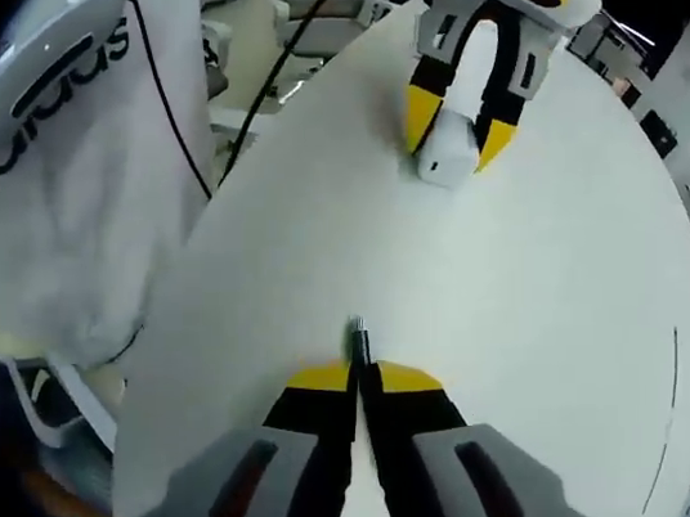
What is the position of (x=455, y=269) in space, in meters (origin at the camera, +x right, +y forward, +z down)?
(0.065, 0.153, 0.007)

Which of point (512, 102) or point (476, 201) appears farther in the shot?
point (476, 201)

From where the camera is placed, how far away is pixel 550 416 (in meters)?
0.117

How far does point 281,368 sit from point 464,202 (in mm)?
156

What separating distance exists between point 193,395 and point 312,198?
13.2 cm

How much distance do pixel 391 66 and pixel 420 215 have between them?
207mm

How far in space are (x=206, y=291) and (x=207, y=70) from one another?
1.047 meters

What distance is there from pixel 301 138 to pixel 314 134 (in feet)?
0.034

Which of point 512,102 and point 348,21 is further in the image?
point 348,21

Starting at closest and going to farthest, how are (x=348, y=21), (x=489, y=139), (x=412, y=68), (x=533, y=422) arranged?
1. (x=533, y=422)
2. (x=489, y=139)
3. (x=412, y=68)
4. (x=348, y=21)

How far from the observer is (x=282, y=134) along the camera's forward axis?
0.182 metres

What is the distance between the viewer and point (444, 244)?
0.159 m

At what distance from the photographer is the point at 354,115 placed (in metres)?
0.199

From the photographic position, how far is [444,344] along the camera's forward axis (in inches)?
5.28

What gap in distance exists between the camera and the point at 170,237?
269mm

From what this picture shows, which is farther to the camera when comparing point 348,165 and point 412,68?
point 412,68

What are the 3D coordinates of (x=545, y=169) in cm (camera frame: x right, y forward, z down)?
(20.2, 21.0, -8.9)

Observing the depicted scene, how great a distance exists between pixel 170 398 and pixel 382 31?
1.577 ft

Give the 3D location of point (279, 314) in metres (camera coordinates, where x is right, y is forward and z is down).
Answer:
(-0.033, 0.132, 0.028)

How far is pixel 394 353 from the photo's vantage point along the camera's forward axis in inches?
5.13

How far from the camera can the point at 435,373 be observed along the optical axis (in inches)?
5.01

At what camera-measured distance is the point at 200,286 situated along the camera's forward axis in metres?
0.132

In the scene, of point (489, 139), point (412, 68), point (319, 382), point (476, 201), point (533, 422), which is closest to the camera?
point (319, 382)
